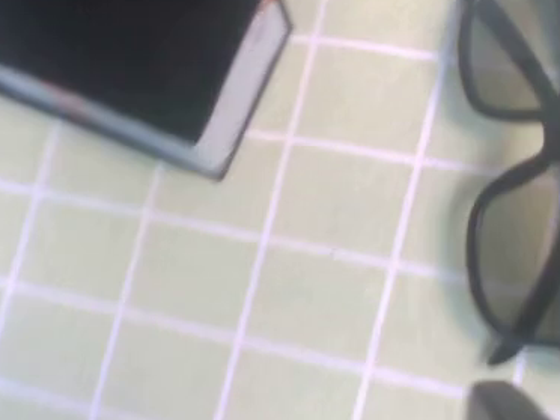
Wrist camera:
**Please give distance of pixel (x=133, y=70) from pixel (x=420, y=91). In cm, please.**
Approx. 10.8 cm.

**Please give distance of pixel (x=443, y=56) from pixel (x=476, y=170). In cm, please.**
Approx. 4.7 cm.

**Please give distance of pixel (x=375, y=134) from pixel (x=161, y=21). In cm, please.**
Approx. 9.0 cm.

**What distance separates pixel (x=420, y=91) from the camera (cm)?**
Approx. 35.4 cm.

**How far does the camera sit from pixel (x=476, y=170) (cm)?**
Approx. 34.1 cm.

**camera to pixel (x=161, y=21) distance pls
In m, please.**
Approx. 0.337 m.

